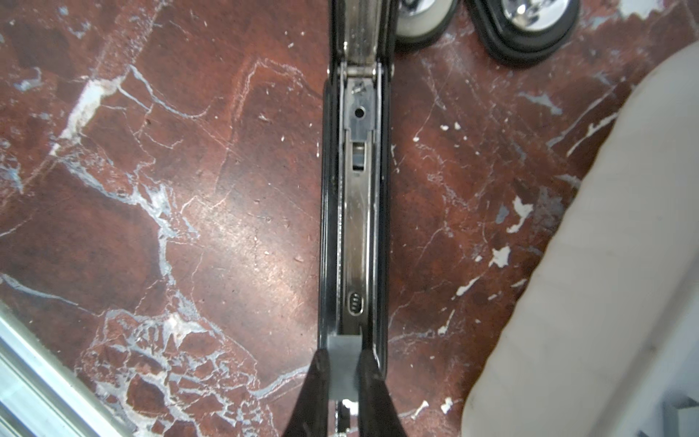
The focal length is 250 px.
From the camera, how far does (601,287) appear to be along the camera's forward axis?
0.275 feet

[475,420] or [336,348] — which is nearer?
[336,348]

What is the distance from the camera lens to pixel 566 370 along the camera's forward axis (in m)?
0.08

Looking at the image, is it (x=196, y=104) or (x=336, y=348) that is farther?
(x=196, y=104)

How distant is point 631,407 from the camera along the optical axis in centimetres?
6.2

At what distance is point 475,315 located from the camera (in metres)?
0.13

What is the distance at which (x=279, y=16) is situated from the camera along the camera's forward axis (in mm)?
119

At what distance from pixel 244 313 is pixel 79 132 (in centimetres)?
12.3

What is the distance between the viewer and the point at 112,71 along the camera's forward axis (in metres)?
0.12

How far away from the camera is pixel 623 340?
70mm

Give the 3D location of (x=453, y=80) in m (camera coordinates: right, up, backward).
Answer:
(0.054, 0.063, -0.118)

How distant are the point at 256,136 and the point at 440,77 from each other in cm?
9.4

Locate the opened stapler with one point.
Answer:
[355,212]

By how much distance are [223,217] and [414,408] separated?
14.2cm

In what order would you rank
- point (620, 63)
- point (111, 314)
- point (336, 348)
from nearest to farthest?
point (336, 348)
point (620, 63)
point (111, 314)

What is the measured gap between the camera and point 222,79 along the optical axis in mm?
123

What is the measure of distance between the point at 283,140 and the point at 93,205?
108 millimetres

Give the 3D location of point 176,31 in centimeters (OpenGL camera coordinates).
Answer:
(-8.0, 8.7, -12.1)
